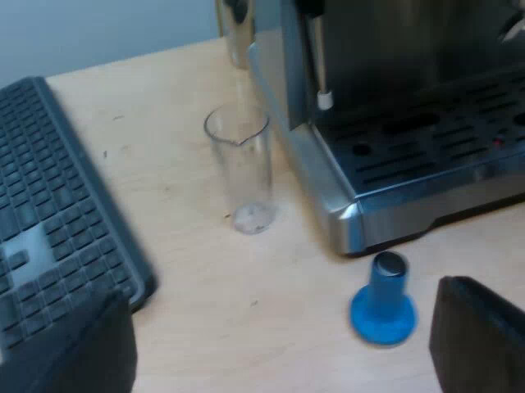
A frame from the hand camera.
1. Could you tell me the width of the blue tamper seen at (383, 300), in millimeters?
46mm
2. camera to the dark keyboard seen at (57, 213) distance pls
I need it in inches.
19.2in
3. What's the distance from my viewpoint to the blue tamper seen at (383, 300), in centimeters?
35.1cm
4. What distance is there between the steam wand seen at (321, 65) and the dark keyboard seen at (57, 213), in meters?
0.287m
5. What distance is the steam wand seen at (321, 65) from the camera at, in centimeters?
43.0cm
